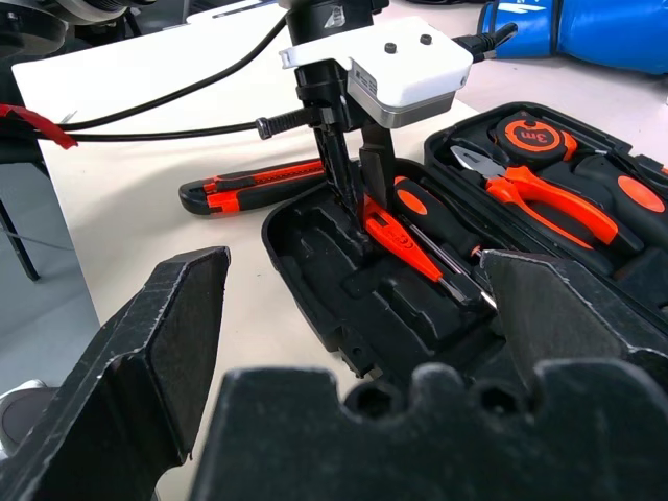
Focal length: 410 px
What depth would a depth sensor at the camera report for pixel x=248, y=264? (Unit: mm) Its depth is about 286 mm.
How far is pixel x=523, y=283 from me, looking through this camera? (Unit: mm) I'd estimate 83 mm.
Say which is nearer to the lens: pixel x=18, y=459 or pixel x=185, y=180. That's pixel x=18, y=459.
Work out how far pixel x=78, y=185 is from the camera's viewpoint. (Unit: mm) Looks like 348 mm.
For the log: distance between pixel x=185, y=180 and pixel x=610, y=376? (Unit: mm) About 343 mm, straight-line.
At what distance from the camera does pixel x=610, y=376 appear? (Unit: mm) Depth: 50 mm.
